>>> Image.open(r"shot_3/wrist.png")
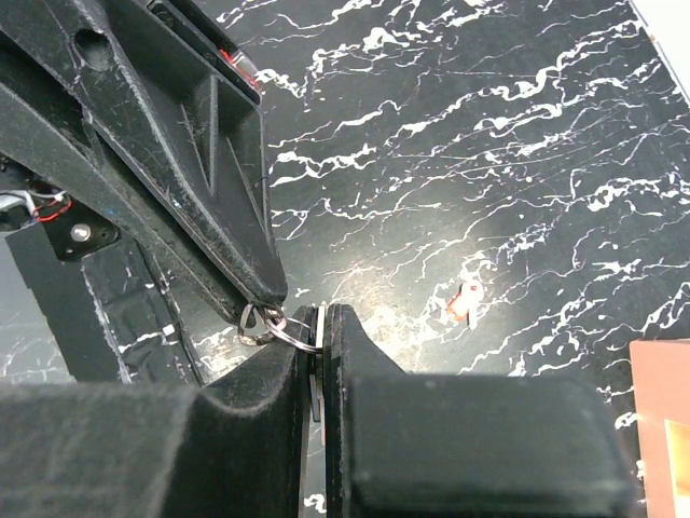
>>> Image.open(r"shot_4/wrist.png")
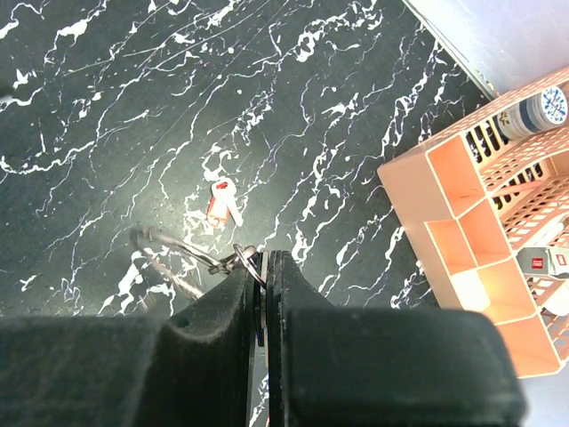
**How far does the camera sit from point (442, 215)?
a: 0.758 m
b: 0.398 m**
b: 0.398 m

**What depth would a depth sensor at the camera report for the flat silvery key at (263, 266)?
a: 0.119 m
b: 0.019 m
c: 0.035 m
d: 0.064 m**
a: 0.119 m

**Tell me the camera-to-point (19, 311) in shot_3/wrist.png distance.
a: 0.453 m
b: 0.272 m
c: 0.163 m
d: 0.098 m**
a: 0.453 m

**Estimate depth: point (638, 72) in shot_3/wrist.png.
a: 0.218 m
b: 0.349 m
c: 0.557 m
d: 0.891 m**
c: 0.557 m

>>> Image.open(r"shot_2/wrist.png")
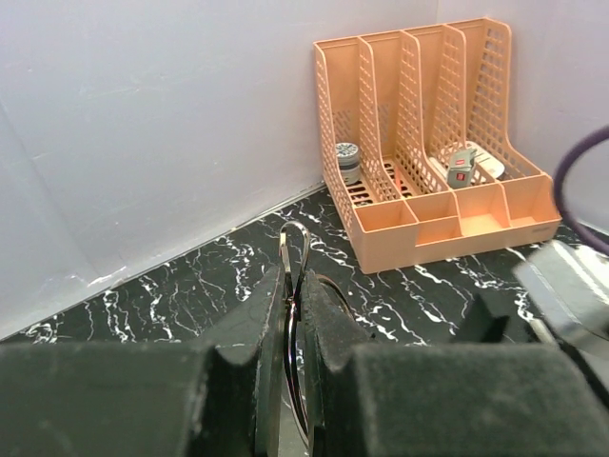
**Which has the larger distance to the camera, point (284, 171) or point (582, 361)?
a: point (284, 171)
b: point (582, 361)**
a: point (284, 171)

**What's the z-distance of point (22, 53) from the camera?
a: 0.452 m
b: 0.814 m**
a: 0.452 m

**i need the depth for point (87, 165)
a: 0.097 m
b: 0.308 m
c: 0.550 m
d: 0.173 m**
c: 0.550 m

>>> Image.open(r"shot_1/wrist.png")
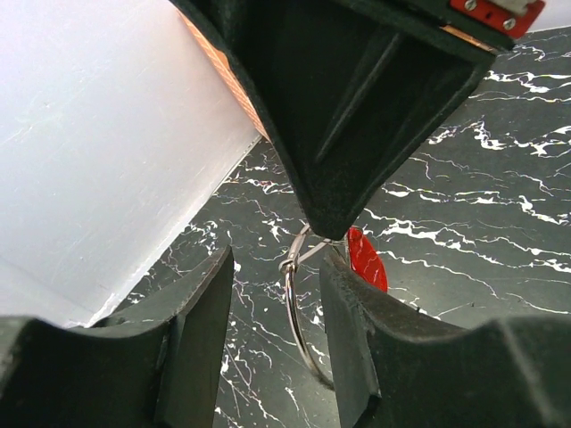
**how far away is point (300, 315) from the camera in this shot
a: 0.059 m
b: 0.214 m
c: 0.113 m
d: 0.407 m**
d: 0.407 m

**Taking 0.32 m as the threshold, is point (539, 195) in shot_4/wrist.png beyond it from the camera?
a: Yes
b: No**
a: Yes

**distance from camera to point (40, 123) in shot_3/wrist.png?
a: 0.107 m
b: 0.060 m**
a: 0.107 m

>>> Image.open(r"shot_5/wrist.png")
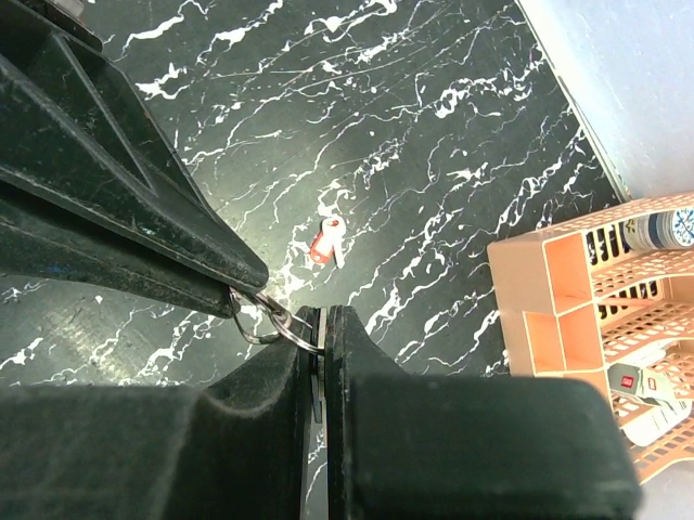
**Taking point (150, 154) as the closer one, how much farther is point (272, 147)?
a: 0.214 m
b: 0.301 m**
b: 0.301 m

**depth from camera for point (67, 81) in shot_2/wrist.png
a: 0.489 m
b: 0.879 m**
a: 0.489 m

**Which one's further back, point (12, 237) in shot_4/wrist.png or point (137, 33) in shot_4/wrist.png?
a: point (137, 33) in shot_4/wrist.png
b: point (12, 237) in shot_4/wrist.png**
a: point (137, 33) in shot_4/wrist.png

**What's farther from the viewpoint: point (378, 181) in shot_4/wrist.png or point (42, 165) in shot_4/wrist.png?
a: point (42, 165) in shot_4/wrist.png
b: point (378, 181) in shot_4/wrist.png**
b: point (378, 181) in shot_4/wrist.png

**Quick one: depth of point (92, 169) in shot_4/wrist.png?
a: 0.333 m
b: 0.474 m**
a: 0.333 m

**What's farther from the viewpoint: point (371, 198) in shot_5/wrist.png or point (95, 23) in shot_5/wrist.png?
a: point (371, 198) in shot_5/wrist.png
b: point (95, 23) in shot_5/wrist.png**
a: point (371, 198) in shot_5/wrist.png

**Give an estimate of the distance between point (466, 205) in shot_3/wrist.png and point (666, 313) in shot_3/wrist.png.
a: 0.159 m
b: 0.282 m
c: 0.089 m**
b: 0.282 m

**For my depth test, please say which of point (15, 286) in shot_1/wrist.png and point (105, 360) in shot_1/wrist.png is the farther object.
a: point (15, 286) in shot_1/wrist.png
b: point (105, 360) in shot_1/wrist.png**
a: point (15, 286) in shot_1/wrist.png

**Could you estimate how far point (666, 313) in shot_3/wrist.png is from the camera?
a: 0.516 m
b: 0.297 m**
a: 0.516 m

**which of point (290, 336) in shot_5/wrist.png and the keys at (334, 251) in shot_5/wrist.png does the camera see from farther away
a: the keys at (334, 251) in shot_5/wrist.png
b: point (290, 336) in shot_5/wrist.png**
a: the keys at (334, 251) in shot_5/wrist.png

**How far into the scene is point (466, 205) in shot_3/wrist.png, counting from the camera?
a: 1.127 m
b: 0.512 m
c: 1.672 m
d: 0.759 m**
b: 0.512 m

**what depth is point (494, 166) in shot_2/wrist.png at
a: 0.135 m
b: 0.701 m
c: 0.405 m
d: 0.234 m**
b: 0.701 m

